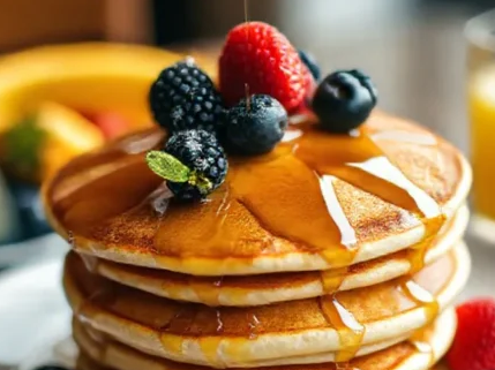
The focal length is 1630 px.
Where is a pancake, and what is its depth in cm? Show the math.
Location: (264, 202)
Edge pixels: (50, 219), (469, 185)
Apparent size = sqrt((469 - 50)**2 + (219 - 185)**2) = 420 px
True size ~ 11.9 cm
Distance = focal length * true size / apparent size = 1630 * 11.9 / 420 = 46.2 cm
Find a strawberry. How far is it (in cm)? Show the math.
Location: (263, 67)
Edge pixels: (224, 46), (310, 92)
Apparent size = sqrt((310 - 224)**2 + (92 - 46)**2) = 98 px
True size ~ 2.9 cm
Distance = focal length * true size / apparent size = 1630 * 2.9 / 98 = 48.2 cm
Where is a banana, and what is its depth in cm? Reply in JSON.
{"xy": [55, 84], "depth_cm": 75.8}
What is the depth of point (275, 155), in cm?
47.5
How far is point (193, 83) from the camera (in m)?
0.476
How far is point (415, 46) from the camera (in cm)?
81.6
